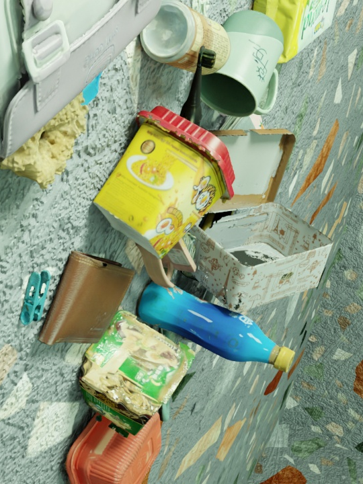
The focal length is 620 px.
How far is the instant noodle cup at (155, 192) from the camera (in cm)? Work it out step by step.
Opposite edges: (201, 127), (136, 244)
Real span ≈ 14.3 cm
Span in the image = √((201 - 136)² + (244 - 127)²) = 134 px
Distance from the camera = focal length · real span / span in the image = 620 · 14.3 / 134 = 66.2 cm
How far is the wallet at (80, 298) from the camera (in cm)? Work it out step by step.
Opposite edges: (86, 254), (52, 344)
Real span ≈ 10.7 cm
Span in the image = √((86 - 52)² + (344 - 254)²) = 96 px
Distance from the camera = focal length · real span / span in the image = 620 · 10.7 / 96 = 69.1 cm
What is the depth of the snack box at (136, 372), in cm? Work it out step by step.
Opposite edges: (170, 339), (113, 428)
Real span ≈ 13.7 cm
Span in the image = √((170 - 113)² + (428 - 339)²) = 106 px
Distance from the camera = focal length · real span / span in the image = 620 · 13.7 / 106 = 80.1 cm
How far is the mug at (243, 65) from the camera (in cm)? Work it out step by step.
Opposite edges: (241, 10), (241, 116)
Real span ≈ 13.1 cm
Span in the image = 116 - 10 = 106 px
Distance from the camera = focal length · real span / span in the image = 620 · 13.1 / 106 = 76.6 cm
